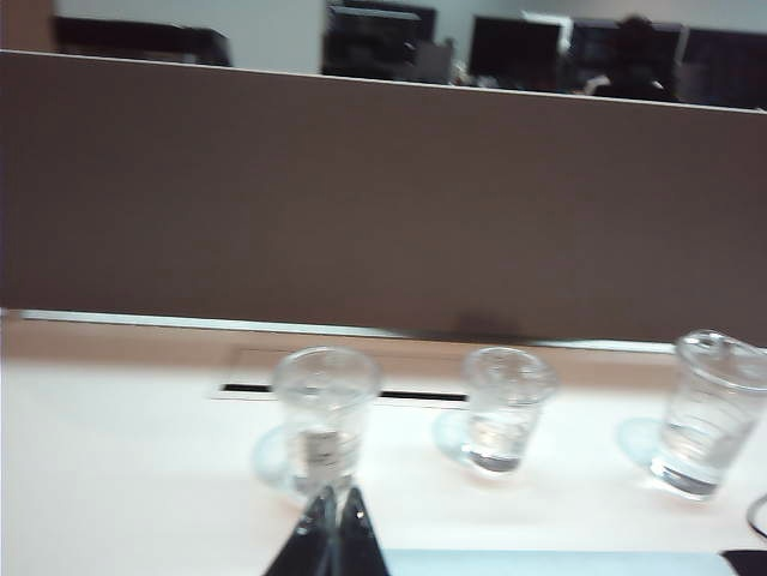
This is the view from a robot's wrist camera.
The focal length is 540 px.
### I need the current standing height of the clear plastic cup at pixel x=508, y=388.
11.1 cm

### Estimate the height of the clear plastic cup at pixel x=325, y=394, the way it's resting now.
12.4 cm

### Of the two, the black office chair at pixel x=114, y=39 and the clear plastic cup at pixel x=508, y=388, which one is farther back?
The black office chair

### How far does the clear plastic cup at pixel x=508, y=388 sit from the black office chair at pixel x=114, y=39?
105.1 cm

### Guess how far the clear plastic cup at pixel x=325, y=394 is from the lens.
45.9 cm

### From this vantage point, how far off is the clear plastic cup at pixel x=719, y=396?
48.3 cm

